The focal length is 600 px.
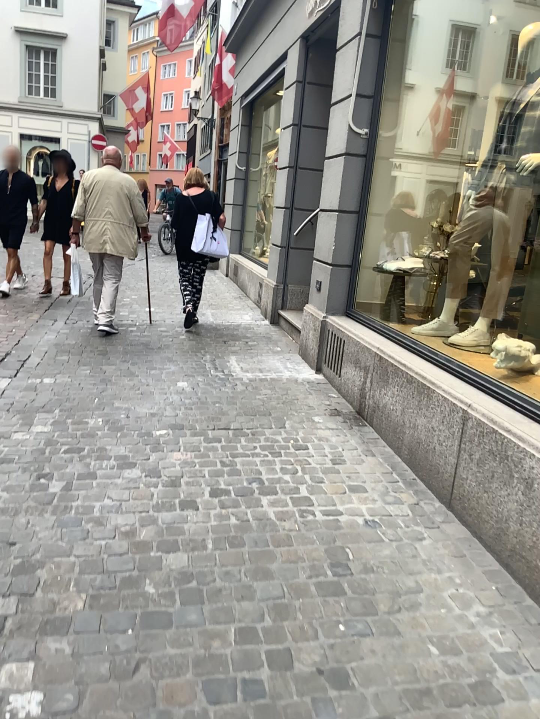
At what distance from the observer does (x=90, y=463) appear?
2945 mm

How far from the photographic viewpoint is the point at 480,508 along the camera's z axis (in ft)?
8.27

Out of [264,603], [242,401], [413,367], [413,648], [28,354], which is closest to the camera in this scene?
[413,648]

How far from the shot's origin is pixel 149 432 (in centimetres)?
338

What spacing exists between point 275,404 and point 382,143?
213 cm

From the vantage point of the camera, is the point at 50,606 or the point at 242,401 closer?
the point at 50,606

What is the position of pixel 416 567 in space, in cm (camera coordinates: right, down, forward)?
(57, 83, 230)

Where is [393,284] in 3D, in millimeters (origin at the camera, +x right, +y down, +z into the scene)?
(1012, -552, 4840)

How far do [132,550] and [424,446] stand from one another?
5.09 feet

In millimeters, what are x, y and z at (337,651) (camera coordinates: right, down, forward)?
(212, 929, 1845)

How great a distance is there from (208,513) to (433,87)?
3.61 metres

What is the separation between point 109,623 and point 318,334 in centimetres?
322

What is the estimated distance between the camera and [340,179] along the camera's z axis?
4.49 meters

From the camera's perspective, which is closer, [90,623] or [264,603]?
[90,623]

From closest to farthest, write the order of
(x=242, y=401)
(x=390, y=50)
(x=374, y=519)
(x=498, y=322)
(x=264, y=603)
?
(x=264, y=603) < (x=374, y=519) < (x=498, y=322) < (x=242, y=401) < (x=390, y=50)

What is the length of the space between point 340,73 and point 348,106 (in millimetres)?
288

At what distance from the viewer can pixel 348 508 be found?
270 cm

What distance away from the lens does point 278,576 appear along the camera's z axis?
2195 millimetres

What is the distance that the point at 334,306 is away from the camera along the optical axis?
4770 millimetres

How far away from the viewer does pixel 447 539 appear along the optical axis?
2.52 m

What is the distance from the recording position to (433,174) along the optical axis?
467 cm

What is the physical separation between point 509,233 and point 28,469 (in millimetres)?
2914

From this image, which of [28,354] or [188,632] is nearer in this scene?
[188,632]
